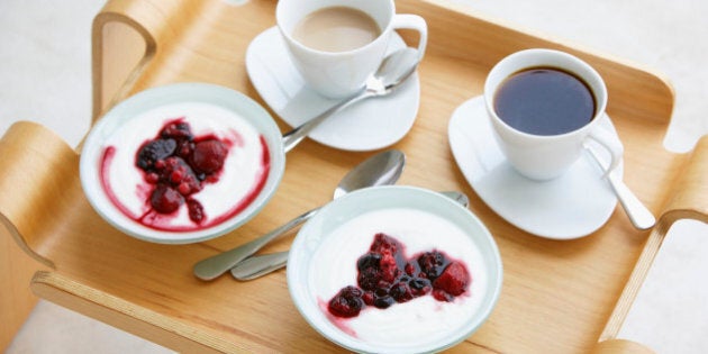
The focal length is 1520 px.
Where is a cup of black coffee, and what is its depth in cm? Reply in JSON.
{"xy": [547, 111], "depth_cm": 93.0}
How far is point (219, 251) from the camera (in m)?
0.919
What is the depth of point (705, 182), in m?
0.911
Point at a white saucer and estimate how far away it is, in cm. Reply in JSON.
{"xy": [309, 103], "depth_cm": 98.4}
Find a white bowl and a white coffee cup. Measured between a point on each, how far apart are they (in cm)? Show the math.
White bowl: at (170, 108), depth ≈ 95.8 cm
White coffee cup: at (550, 146), depth ≈ 90.5 cm
Difference in the image plane ≈ 23.3 cm
Depth difference = 95.8 − 90.5 = 5.3 cm
Distance = √(difference in the image plane² + depth difference²) = √(23.3² + 5.3²) = 23.9 cm
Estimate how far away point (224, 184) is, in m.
0.921
